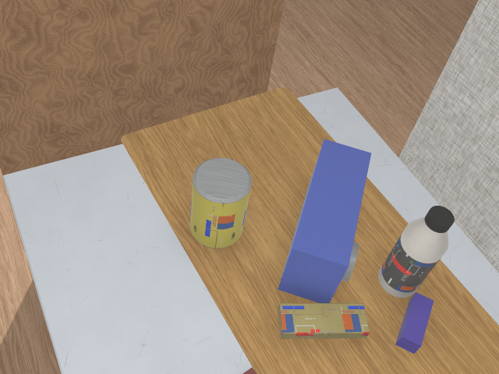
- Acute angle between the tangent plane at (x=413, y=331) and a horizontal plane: 0°
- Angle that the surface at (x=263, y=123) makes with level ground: 0°
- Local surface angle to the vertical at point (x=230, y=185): 90°
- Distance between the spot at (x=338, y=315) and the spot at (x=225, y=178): 0.22 m
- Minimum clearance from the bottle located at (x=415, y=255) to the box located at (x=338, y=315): 0.05 m
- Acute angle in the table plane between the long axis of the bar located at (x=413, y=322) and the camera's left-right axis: 64°
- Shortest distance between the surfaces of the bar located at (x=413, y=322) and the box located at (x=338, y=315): 0.04 m
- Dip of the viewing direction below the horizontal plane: 50°
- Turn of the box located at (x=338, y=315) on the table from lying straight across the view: 3°
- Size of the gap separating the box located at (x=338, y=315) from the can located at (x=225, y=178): 0.11 m
